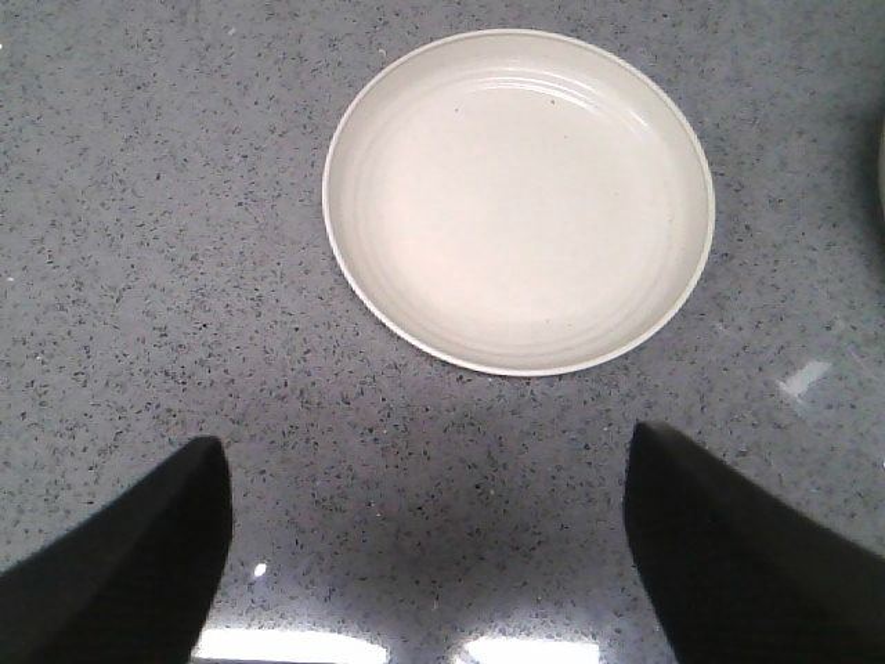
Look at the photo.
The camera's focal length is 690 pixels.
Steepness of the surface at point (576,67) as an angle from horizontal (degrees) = 36 degrees
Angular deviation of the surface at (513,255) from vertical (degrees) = 89 degrees
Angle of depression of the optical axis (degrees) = 71 degrees
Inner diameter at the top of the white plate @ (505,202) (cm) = 18.6 cm
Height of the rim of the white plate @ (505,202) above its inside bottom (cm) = 1.9 cm
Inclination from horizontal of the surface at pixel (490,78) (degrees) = 26 degrees
